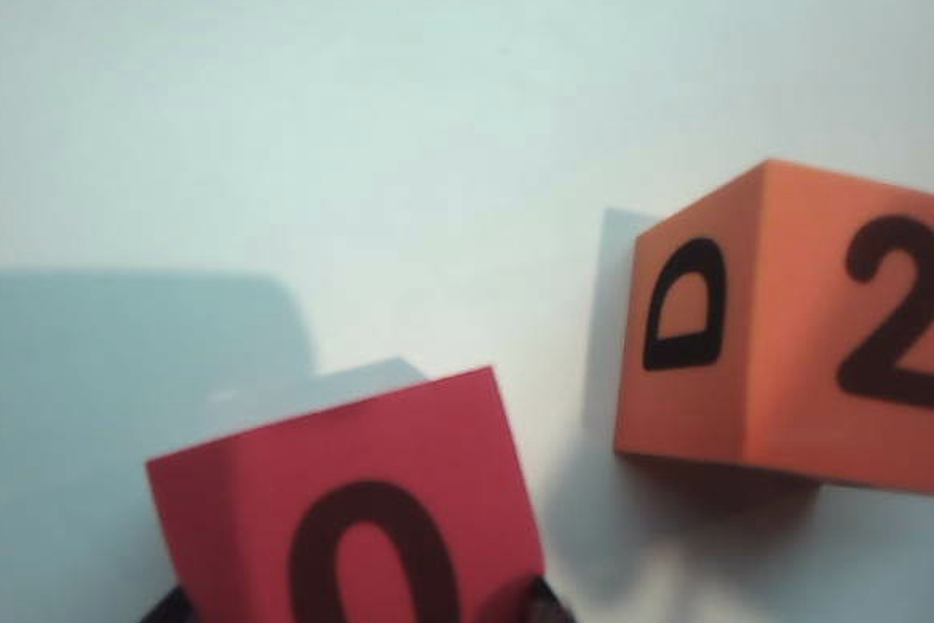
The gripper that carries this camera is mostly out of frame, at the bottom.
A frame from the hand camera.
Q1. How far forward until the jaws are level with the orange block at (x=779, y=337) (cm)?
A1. 3.5

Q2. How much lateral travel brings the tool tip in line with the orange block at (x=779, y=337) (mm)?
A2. 63 right

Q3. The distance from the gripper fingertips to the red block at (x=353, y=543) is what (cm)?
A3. 0.8

